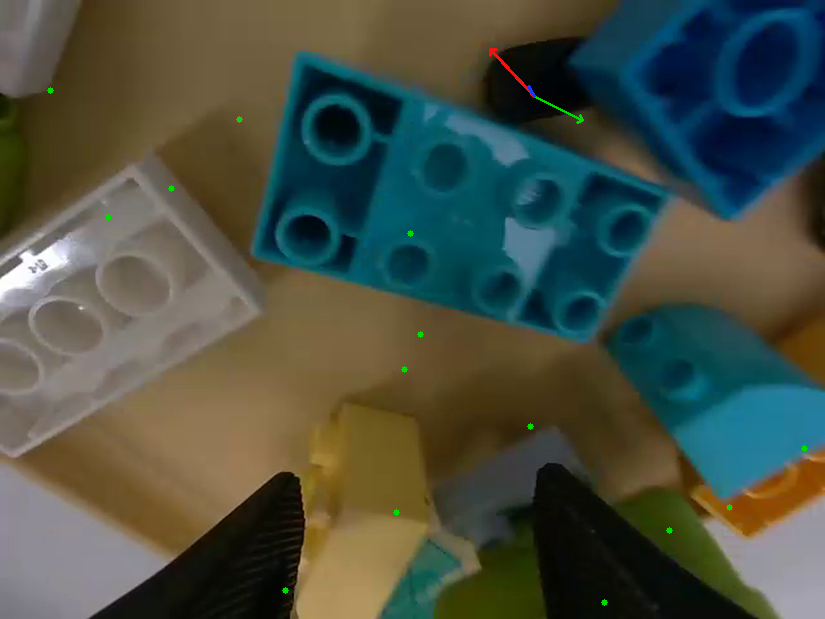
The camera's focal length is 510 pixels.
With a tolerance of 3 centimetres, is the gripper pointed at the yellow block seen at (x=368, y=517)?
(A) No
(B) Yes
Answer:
(B) Yes
